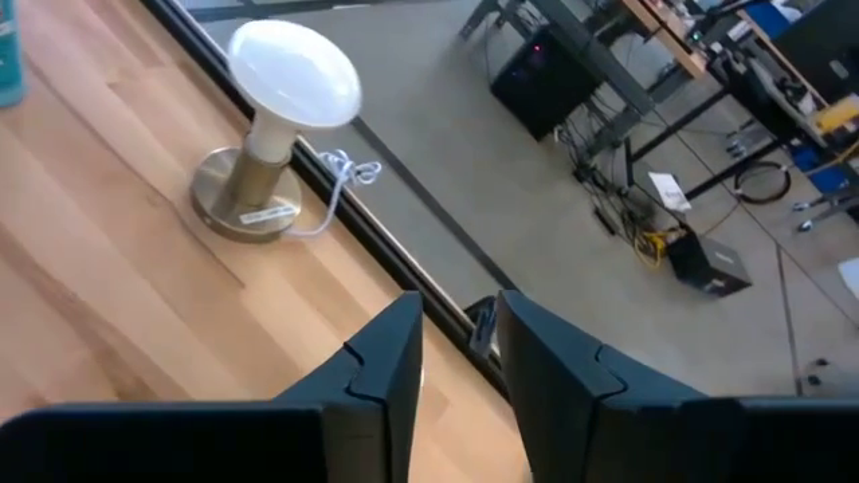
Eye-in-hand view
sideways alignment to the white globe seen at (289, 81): Left 10cm.
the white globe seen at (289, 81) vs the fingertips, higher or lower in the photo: Higher.
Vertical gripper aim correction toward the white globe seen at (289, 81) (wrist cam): Up.
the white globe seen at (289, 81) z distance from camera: 29cm.
